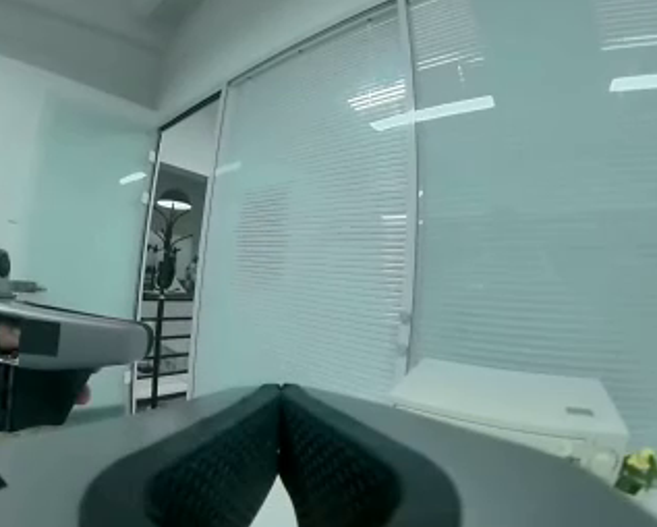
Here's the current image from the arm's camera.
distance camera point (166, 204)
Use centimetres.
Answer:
216.7
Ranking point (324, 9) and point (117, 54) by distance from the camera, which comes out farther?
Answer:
point (117, 54)
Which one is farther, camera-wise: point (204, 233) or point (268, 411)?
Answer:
point (204, 233)
